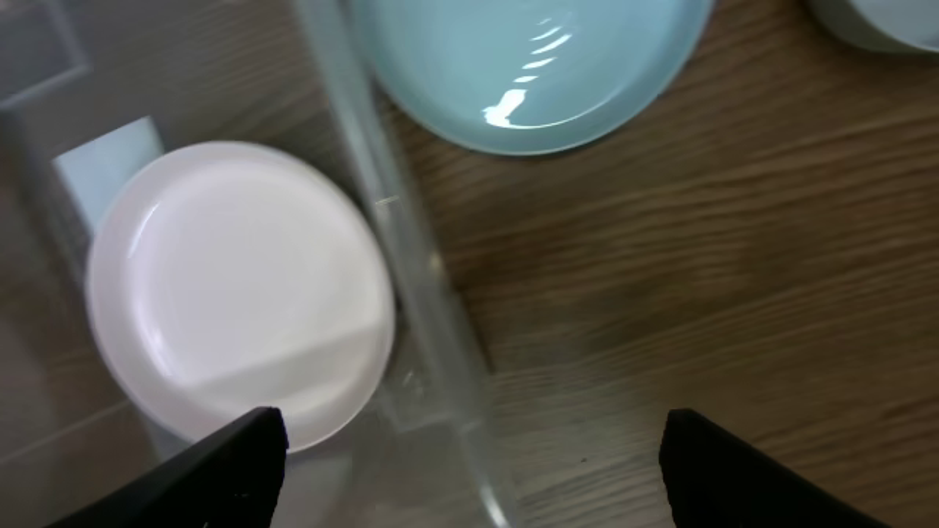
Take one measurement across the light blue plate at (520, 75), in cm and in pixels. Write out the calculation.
Actual span: about 16.3 cm
Opposite edges: (379, 77), (672, 77)
Apparent span = 672 - 379 = 293 px
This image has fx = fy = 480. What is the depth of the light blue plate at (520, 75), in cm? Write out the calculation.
Depth = focal length * actual span / apparent span = 480 * 16.3 / 293 = 26.7 cm
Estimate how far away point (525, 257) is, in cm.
28.6
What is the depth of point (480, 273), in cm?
29.1
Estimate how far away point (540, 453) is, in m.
0.31
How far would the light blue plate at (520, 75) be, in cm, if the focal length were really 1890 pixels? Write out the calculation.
Depth = focal length * actual span / apparent span = 1890 * 16.3 / 293 = 105.1 cm
